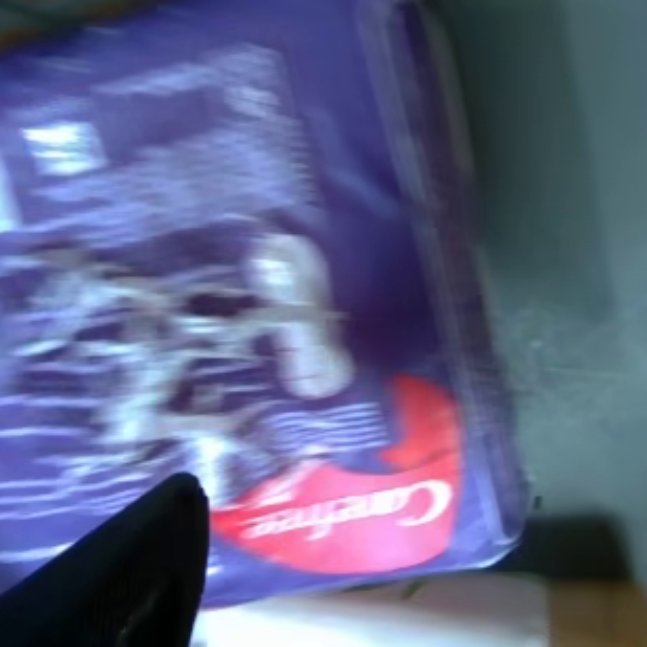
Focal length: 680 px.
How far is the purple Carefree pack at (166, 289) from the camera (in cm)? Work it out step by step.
Real span ≈ 11.4 cm
Edge pixels: (80, 32), (270, 596)
Span in the image = sqrt((270 - 80)^2 + (596 - 32)^2) = 595 px
Distance from the camera = focal length * real span / span in the image = 680 * 11.4 / 595 = 13.0 cm
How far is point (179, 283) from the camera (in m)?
0.12
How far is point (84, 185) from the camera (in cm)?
11.9
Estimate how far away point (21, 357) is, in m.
0.13
